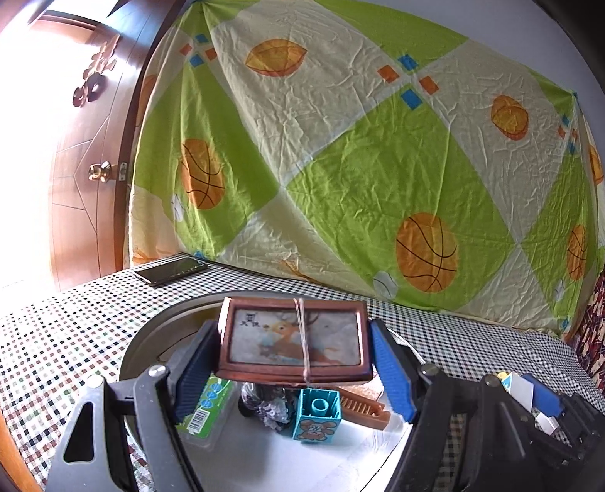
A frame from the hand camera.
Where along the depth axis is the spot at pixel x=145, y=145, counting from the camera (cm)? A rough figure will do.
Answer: About 48 cm.
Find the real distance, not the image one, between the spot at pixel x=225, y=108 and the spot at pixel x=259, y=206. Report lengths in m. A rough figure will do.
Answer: About 0.25 m.
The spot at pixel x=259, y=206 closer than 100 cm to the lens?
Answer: Yes.
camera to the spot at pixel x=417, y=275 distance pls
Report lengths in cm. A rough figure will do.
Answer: About 45 cm.
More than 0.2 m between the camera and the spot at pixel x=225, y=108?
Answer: Yes.
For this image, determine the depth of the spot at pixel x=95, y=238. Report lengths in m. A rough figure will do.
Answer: About 0.56 m.
